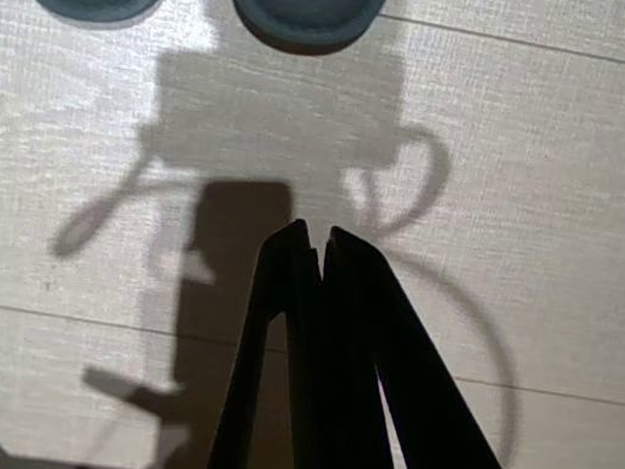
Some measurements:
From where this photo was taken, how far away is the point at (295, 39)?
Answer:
Approximately 38.4 centimetres.
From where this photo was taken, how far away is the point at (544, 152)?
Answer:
Approximately 44.3 centimetres.
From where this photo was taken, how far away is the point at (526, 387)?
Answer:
Approximately 48.7 centimetres.
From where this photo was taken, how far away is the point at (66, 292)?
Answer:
Approximately 44.5 centimetres.
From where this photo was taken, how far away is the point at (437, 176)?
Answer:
Approximately 44.2 centimetres.
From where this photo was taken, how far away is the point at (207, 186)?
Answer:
Approximately 43.3 centimetres.
